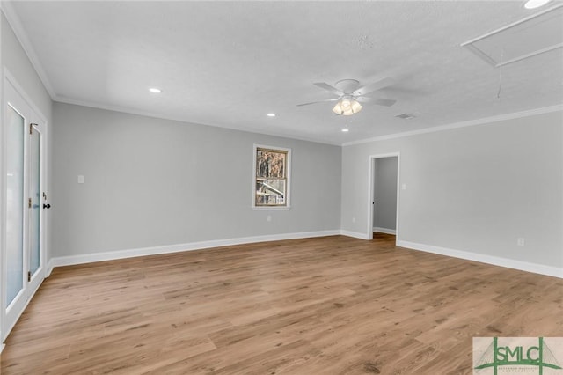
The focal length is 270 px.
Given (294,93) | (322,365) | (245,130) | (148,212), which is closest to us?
(322,365)

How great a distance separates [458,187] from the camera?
5109mm

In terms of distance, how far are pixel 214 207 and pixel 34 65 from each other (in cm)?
337

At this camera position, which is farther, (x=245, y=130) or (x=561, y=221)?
(x=245, y=130)

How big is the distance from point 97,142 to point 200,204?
6.50 feet

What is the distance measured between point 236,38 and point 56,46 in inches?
67.0

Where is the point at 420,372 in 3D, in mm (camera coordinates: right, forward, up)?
(921, 1813, -1231)

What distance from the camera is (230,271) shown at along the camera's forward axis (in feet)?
13.1

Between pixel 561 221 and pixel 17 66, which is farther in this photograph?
pixel 561 221

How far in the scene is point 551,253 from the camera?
13.3 ft

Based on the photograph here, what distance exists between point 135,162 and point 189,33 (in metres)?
3.13

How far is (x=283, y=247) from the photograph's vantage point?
5.65 metres

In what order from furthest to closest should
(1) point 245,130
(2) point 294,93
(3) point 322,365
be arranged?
(1) point 245,130
(2) point 294,93
(3) point 322,365

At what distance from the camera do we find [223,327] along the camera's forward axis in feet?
7.76

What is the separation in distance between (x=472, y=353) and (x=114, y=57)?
4071 millimetres

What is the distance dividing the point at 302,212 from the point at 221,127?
2838 millimetres

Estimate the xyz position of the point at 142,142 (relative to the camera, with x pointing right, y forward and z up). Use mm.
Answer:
(-2426, 4777, 793)

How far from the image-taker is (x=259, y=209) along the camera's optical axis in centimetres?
615

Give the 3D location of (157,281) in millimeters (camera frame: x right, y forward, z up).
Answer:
(-1607, 3521, -1209)

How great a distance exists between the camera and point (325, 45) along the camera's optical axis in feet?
7.93

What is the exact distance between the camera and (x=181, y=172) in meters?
5.14

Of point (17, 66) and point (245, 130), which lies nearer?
point (17, 66)

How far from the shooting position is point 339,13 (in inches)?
77.9
